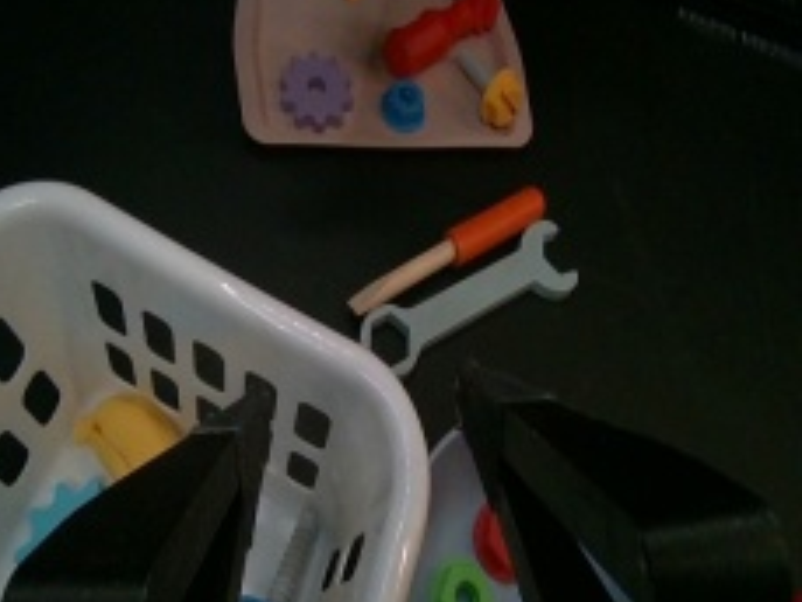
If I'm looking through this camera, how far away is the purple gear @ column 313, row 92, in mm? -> around 368 mm
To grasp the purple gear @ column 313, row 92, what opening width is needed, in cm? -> around 4.9 cm
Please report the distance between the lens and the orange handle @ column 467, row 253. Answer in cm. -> around 33.0 cm
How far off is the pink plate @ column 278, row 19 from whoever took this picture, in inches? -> around 15.5 in
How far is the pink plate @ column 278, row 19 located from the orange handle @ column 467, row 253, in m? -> around 0.192 m
